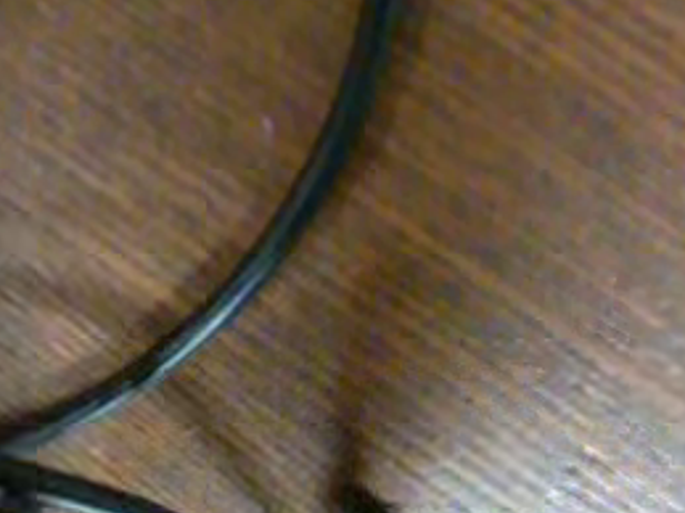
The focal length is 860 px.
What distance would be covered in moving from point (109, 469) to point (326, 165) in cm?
4.6

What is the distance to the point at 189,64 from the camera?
8.6cm

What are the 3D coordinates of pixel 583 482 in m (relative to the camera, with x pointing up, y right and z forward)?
(-0.024, 0.025, 0.098)

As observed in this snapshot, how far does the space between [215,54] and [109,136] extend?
0.014m

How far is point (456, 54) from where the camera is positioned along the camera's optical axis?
0.280 feet

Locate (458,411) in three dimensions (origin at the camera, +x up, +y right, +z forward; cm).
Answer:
(-1.7, 1.2, 9.7)

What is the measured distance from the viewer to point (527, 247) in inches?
3.58

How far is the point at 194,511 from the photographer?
10.3 centimetres

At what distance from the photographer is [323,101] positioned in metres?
0.087

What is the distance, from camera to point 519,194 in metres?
0.089

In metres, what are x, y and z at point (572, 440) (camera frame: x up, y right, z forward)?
(-0.019, 0.024, 0.097)

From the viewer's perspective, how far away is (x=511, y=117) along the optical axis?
0.285 feet

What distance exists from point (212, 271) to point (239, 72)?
0.071ft

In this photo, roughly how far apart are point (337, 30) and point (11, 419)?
6.0 cm

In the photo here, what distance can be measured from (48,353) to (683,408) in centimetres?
6.9

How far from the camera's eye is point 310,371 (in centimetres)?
9.6

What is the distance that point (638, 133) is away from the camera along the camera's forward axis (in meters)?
0.087

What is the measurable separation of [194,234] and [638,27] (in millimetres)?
48
